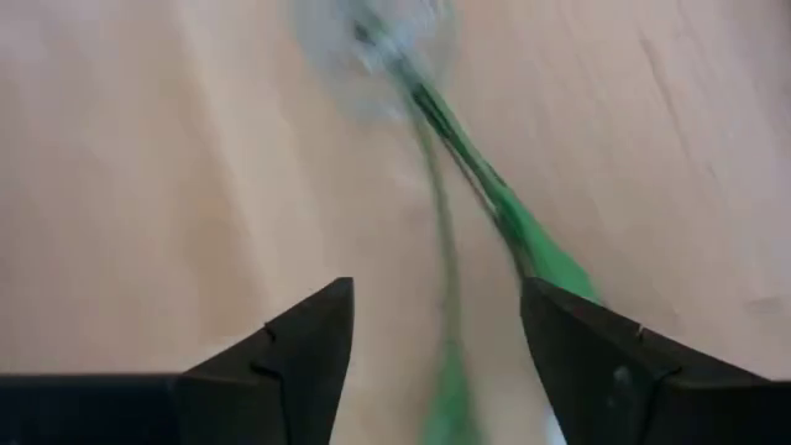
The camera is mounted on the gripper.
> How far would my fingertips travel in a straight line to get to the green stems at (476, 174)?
115 mm.
